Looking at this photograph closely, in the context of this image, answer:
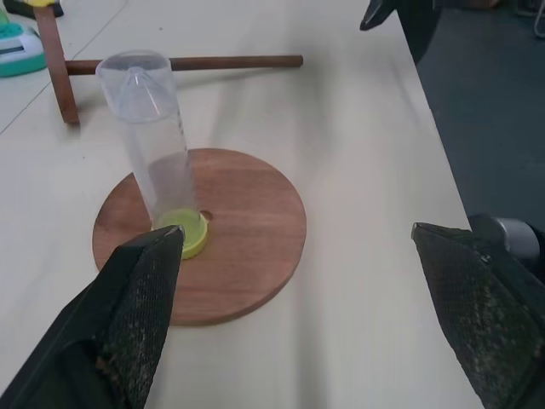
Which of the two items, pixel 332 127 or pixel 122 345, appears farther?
pixel 332 127

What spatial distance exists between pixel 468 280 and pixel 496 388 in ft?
0.070

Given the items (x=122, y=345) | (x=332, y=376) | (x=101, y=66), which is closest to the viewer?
(x=122, y=345)

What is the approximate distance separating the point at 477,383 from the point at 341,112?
0.300 meters

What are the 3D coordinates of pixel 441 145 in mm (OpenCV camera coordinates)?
(159, -58, 315)

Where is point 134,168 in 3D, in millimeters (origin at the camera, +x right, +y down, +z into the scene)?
(-65, -18, 159)

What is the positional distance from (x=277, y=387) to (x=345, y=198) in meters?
0.146

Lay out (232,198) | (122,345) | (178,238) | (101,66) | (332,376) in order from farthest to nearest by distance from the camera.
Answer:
(232,198), (332,376), (101,66), (178,238), (122,345)

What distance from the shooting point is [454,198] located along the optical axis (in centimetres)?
27.3

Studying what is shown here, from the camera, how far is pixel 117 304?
6.1 centimetres

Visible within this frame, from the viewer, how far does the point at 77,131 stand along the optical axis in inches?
12.07

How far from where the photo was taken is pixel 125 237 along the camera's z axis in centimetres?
21.7

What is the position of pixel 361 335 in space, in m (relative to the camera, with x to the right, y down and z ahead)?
(0.053, 0.077, 0.200)

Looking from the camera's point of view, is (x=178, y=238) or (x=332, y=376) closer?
(x=178, y=238)

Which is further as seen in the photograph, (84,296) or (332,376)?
(332,376)

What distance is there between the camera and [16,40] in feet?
1.141

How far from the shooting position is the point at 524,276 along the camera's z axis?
0.065 meters

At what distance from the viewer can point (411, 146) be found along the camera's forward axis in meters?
0.311

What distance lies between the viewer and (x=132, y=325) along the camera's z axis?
65 mm

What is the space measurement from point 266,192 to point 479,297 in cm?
18.8

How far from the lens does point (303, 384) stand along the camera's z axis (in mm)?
182

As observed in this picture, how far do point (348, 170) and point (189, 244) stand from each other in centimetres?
15.0
